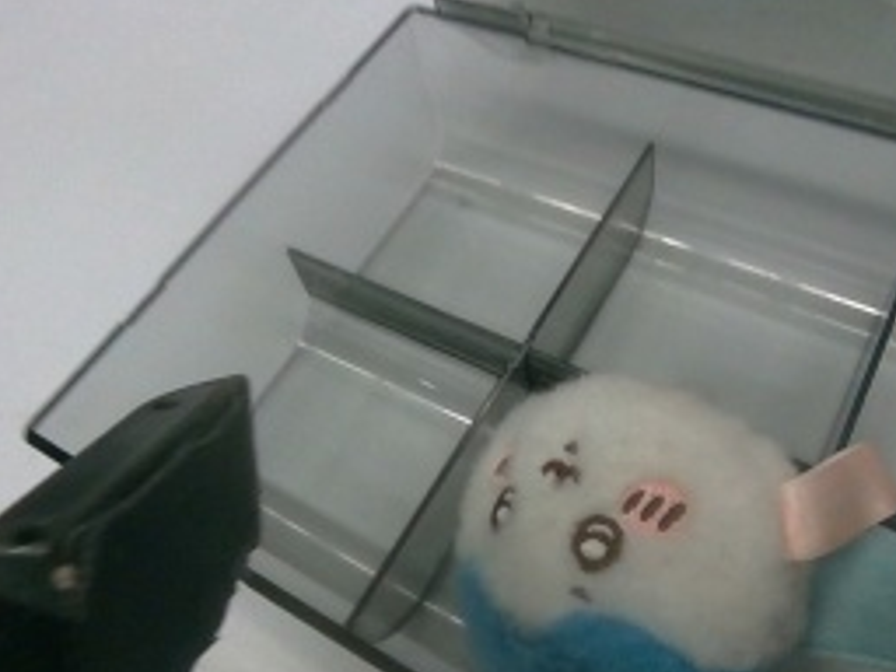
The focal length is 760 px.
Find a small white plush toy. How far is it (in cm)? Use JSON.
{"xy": [631, 547], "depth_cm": 10.5}
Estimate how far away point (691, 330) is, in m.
0.172
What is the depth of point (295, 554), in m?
0.157
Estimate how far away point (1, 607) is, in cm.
5.6
